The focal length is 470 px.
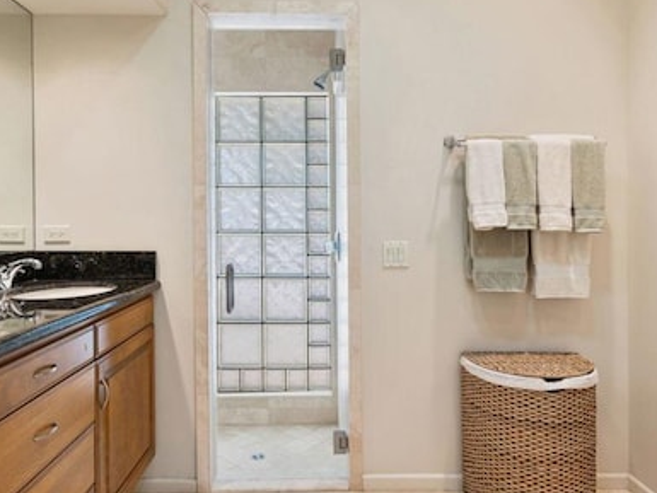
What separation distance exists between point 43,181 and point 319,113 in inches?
65.2

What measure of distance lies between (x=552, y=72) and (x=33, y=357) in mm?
2253

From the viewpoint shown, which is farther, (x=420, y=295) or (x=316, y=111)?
(x=316, y=111)

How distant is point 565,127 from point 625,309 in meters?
0.87

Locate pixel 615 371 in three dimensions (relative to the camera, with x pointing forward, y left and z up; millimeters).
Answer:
(2157, -1291, -558)

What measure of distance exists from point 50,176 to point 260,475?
1709 millimetres

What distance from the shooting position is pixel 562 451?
182 cm

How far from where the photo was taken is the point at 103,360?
5.25 ft

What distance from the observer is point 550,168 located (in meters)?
1.96

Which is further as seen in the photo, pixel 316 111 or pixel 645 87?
pixel 316 111

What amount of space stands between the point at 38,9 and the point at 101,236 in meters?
1.02

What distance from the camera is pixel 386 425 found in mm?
2147

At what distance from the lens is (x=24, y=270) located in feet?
6.62

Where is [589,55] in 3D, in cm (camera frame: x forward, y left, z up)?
(211, -118, 87)

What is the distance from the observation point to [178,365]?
6.94 ft

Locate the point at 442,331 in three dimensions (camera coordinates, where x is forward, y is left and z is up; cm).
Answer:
(213, -51, -38)

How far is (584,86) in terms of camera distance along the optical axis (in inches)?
83.2

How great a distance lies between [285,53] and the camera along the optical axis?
3015 mm

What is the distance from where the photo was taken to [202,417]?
83.5 inches

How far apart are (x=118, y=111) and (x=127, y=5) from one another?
1.46 feet

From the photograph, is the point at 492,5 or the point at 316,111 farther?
the point at 316,111
